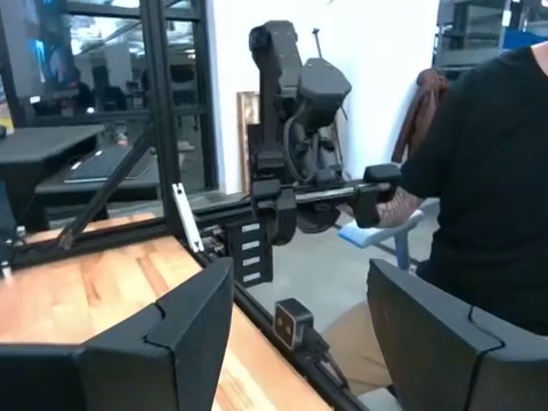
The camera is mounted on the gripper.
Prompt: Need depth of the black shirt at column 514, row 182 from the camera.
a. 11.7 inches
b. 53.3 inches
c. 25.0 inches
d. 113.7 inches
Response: c

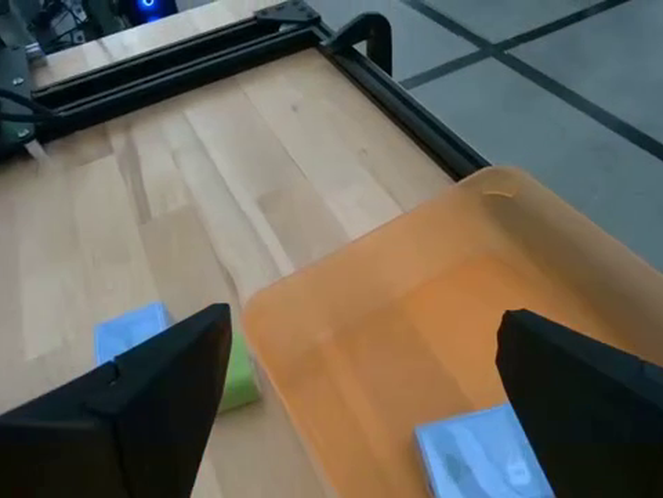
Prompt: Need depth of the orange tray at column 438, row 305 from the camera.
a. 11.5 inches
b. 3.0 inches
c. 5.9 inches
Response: a

